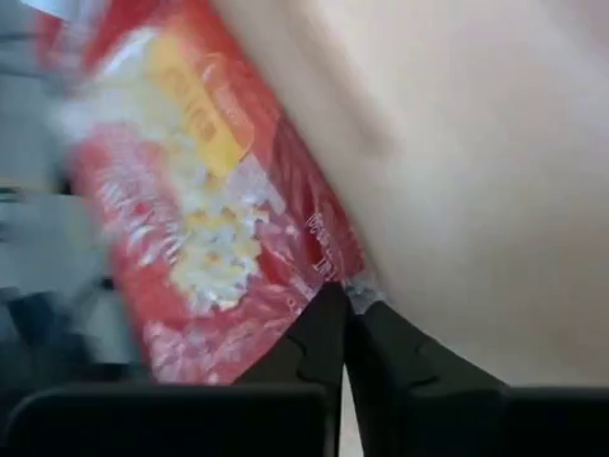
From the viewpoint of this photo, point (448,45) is 10.2 cm away.
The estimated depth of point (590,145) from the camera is 8.4 cm.
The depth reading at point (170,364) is 14.2 cm.
